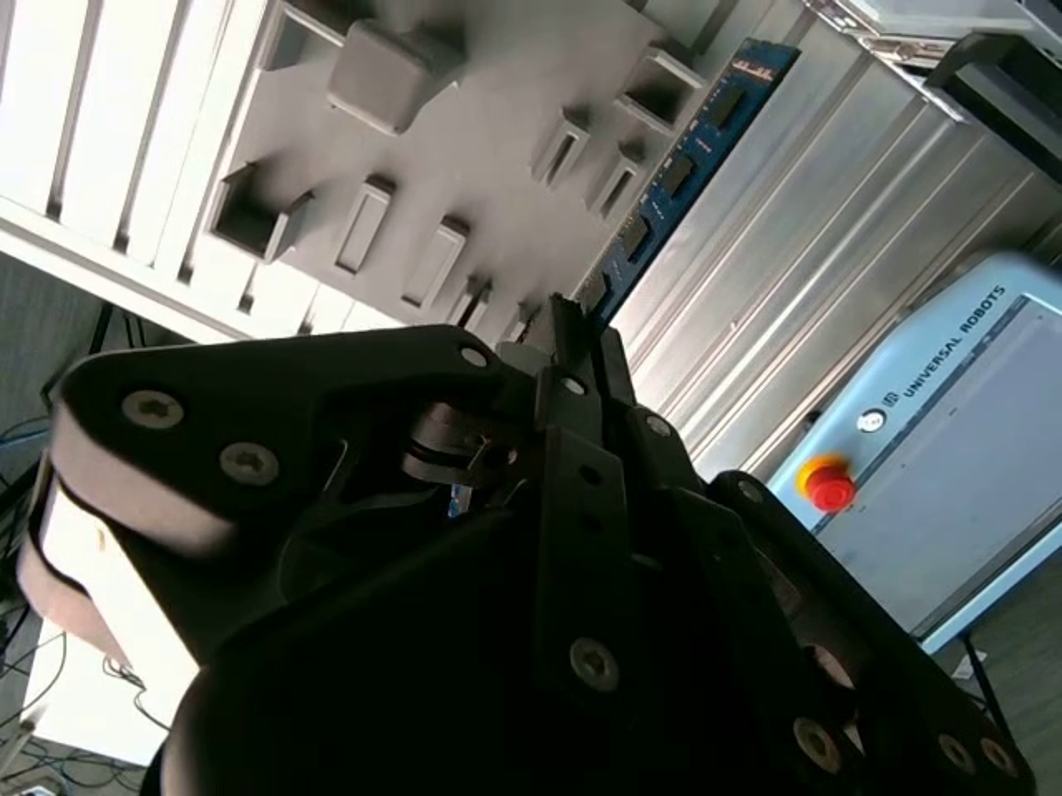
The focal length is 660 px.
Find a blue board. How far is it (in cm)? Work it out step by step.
Position in the image: (739, 95)
Edge pixels: (587, 315), (774, 43)
Apparent size = √((774 - 587)² + (315 - 43)²) = 330 px
Actual size ≈ 7.4 cm
Depth = focal length · actual size / apparent size = 660 · 7.4 / 330 = 14.8 cm
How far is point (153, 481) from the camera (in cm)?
6.9
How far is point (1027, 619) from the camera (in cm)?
175.6
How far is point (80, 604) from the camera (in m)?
0.085
